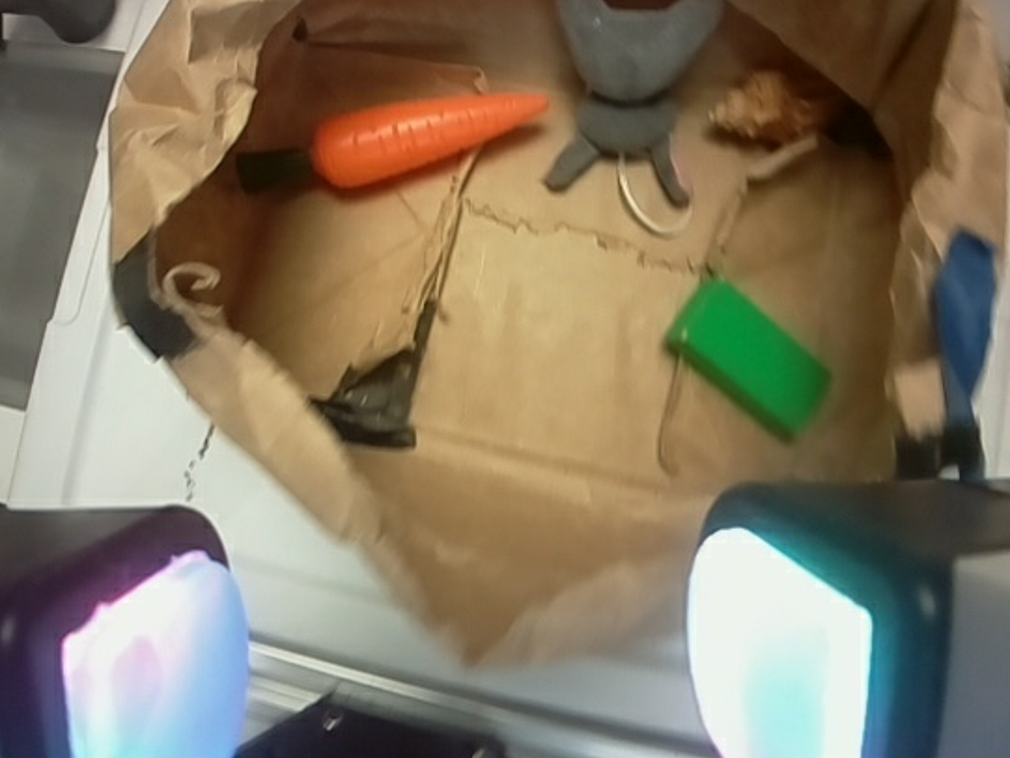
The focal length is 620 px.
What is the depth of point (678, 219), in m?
0.256
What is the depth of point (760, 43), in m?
0.241
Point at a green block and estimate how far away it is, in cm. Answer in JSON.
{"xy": [723, 336], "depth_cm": 22.8}
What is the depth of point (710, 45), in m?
0.251
